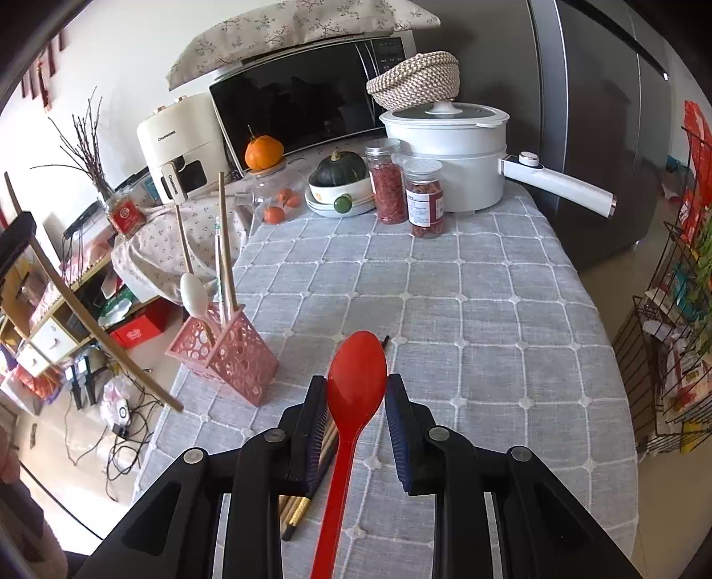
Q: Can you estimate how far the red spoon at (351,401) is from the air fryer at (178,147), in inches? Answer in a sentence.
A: The distance of the air fryer at (178,147) from the red spoon at (351,401) is about 28.5 inches.
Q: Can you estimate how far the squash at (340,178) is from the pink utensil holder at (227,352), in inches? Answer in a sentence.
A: The distance of the pink utensil holder at (227,352) from the squash at (340,178) is about 14.7 inches.
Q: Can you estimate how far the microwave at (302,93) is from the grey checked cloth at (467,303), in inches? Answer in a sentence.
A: The distance of the grey checked cloth at (467,303) from the microwave at (302,93) is about 21.6 inches.
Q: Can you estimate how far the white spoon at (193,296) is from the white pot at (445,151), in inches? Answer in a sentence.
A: The distance of the white pot at (445,151) from the white spoon at (193,296) is about 15.4 inches.
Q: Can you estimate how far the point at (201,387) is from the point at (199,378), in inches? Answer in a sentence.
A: The distance of the point at (199,378) from the point at (201,387) is about 0.7 inches.
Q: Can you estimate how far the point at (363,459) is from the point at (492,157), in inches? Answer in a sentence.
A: The distance of the point at (492,157) from the point at (363,459) is about 17.9 inches.
